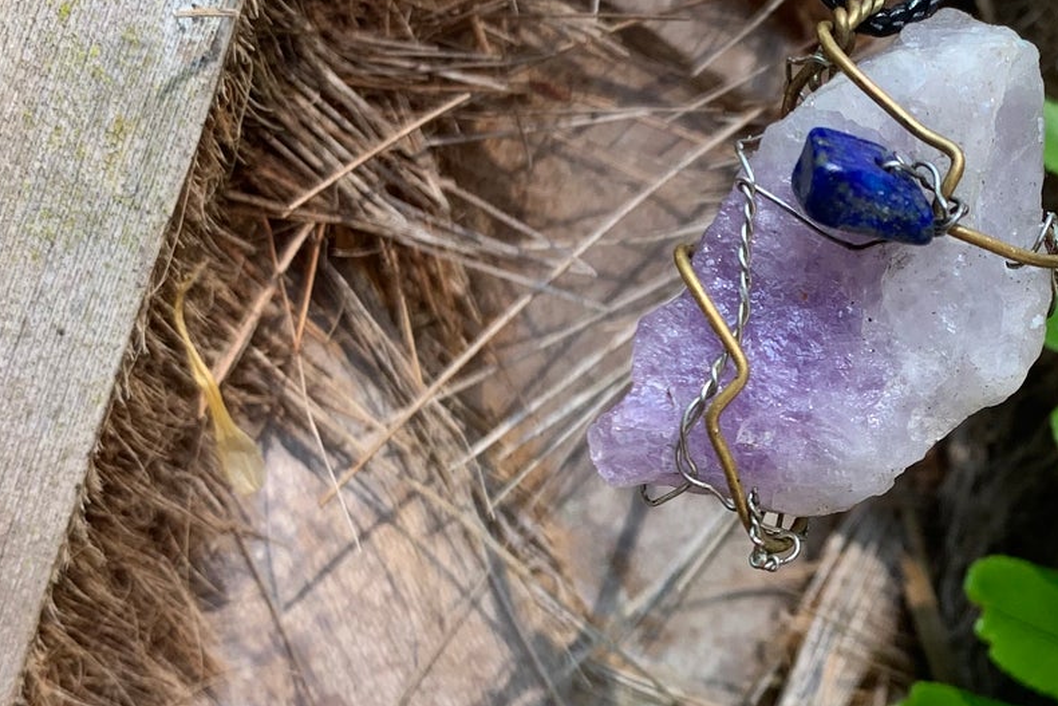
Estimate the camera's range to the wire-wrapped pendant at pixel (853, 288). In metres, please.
0.207 metres.
